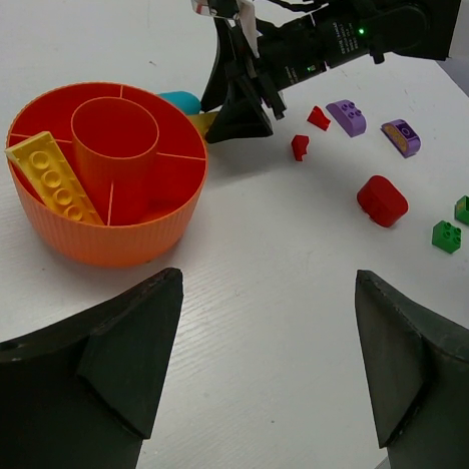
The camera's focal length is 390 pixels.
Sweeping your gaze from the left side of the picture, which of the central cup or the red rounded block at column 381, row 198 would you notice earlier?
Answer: the central cup
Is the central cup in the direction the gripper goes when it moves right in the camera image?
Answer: no
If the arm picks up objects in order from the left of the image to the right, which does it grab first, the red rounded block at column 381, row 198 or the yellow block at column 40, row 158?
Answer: the yellow block
